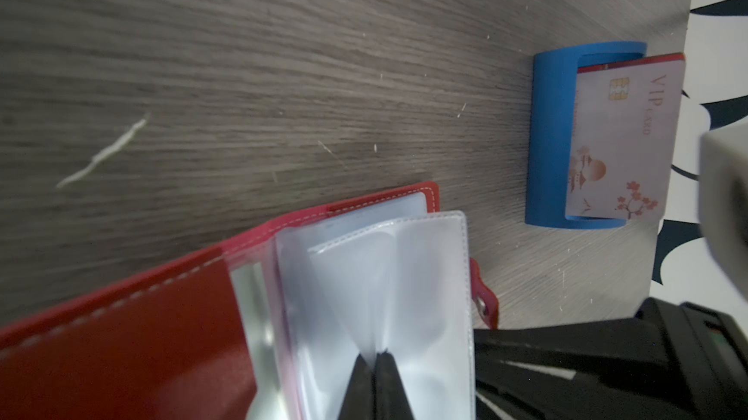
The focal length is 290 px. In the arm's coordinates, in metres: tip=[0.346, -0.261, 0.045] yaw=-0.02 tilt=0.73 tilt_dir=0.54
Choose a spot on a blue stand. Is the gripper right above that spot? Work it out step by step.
Blue stand: pixel (548, 139)
Spot straight below the gripper: (327, 341)
Gap right in the picture ~ 0.153 m
Gap up in the picture ~ 0.083 m
Picture right, in the arm's axes = (cos(yaw), sin(yaw)) = (cos(-0.02), sin(-0.02)) = (1.000, -0.020)
Picture up, in the arm's axes = (-sin(yaw), cos(yaw)) = (0.020, 1.000)
Move = gap right * picture right + gap up * picture up = 0.153 * (1.000, -0.020) + 0.083 * (0.020, 1.000) = (0.155, 0.080) m
Target = tip + move = (0.346, -0.261) + (0.155, 0.080) = (0.501, -0.181) m
Distance to move = sqrt(0.155**2 + 0.080**2) = 0.174 m
Lined up (within 0.02 m)? 0.174 >= 0.02, so no
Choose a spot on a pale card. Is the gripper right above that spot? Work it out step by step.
Pale card: pixel (623, 139)
Spot straight below the gripper: (327, 341)
Gap right in the picture ~ 0.177 m
Gap up in the picture ~ 0.083 m
Picture right, in the arm's axes = (cos(yaw), sin(yaw)) = (cos(-0.02), sin(-0.02)) = (1.000, -0.020)
Picture up, in the arm's axes = (-sin(yaw), cos(yaw)) = (0.020, 1.000)
Move = gap right * picture right + gap up * picture up = 0.177 * (1.000, -0.020) + 0.083 * (0.020, 1.000) = (0.179, 0.079) m
Target = tip + move = (0.346, -0.261) + (0.179, 0.079) = (0.525, -0.182) m
Distance to move = sqrt(0.179**2 + 0.079**2) = 0.196 m
Lined up (within 0.02 m)? 0.196 >= 0.02, so no
